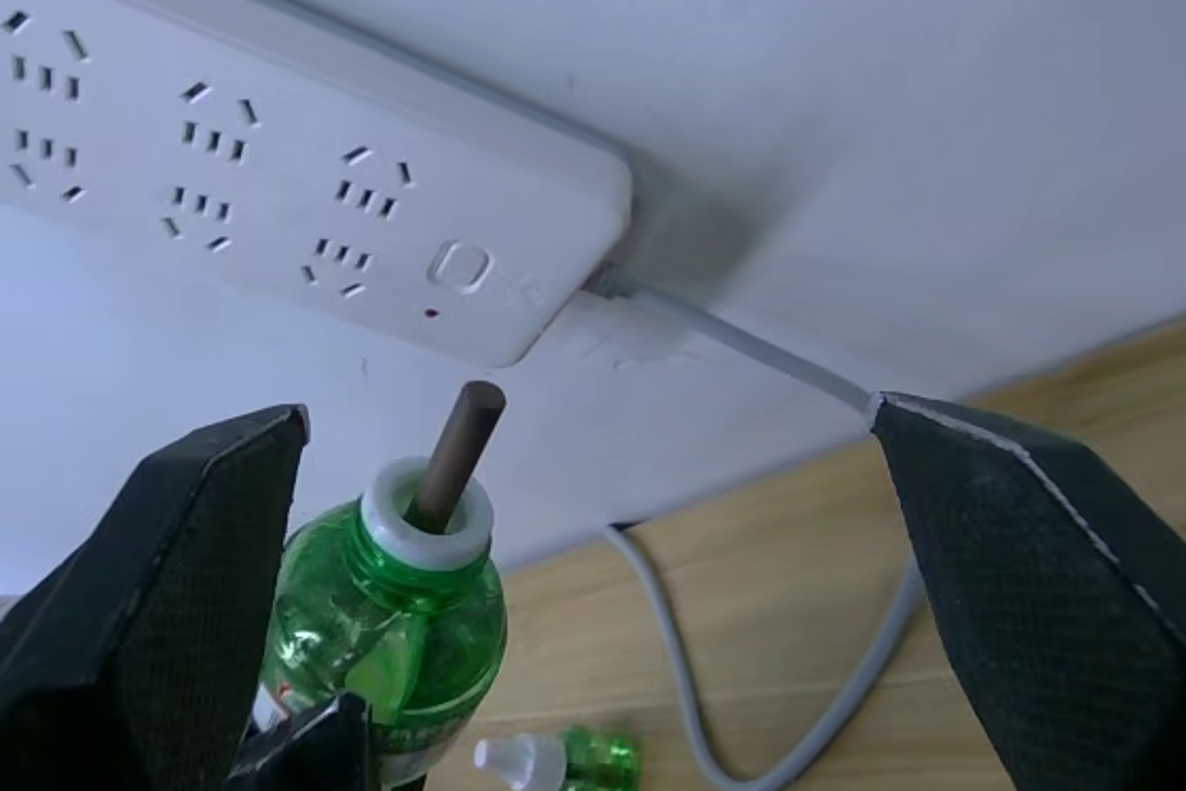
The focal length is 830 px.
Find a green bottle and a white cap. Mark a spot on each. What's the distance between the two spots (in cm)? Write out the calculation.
Green bottle: at (578, 768), depth ≈ 40.5 cm
White cap: at (527, 762), depth ≈ 39.7 cm
Difference in the image plane ≈ 2.6 cm
Depth difference = 40.5 - 39.7 = 0.8 cm
Straight-line distance = sqrt(difference in the image plane^2 + depth difference^2) = sqrt(2.6^2 + 0.8^2) = 2.7 cm
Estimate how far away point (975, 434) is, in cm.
8.3
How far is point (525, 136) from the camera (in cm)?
21.3
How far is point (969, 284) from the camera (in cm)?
26.3
